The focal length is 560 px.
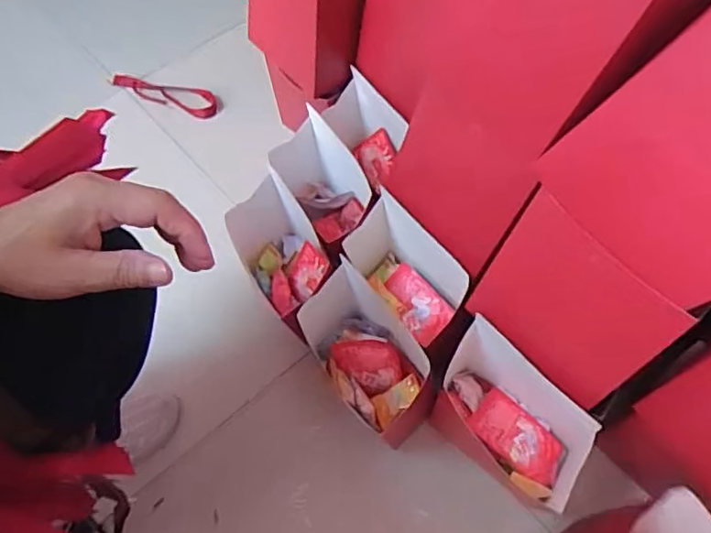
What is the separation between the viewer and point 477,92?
0.564 metres

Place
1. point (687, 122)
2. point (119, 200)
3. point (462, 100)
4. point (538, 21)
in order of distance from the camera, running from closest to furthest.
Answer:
point (119, 200)
point (687, 122)
point (538, 21)
point (462, 100)

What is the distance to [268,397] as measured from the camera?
0.719m

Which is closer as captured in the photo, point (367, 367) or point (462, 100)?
point (462, 100)

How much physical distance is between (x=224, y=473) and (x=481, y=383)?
33.2 centimetres

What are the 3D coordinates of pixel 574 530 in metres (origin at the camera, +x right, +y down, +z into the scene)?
(0.236, 0.285, 0.608)

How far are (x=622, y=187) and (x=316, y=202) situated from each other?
18.43 inches

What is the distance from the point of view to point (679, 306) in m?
0.392

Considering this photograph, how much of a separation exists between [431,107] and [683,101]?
0.978 ft

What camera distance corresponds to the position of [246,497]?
0.670 metres

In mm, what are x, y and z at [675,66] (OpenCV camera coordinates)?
(194, -122, 343)

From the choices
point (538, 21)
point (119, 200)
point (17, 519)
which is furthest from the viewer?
point (538, 21)

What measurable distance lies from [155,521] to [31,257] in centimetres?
47.6

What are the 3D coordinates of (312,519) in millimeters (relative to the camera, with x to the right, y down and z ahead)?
(-50, 295, 657)

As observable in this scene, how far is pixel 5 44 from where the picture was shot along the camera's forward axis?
1.334 metres

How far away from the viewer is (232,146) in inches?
41.45

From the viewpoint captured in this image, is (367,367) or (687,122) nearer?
(687,122)

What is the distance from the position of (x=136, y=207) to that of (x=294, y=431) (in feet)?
1.512

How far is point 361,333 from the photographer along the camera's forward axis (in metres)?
0.701

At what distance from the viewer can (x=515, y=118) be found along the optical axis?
550mm

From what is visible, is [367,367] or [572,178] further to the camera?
[367,367]

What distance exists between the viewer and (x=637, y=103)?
0.366 m

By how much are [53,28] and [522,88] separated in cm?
126.9
